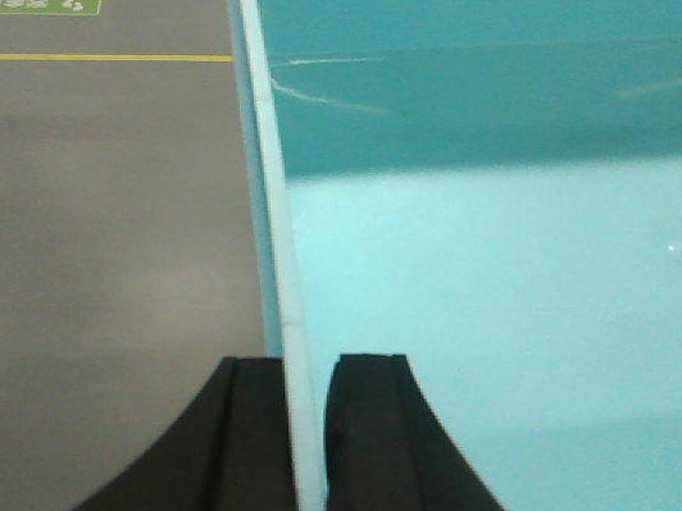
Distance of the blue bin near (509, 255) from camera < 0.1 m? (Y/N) N
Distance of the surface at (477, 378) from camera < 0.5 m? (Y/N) Y
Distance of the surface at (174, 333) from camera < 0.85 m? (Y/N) N
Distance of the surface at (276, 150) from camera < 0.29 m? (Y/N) Y
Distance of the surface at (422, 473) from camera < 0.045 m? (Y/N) N
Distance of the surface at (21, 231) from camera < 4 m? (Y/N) Y
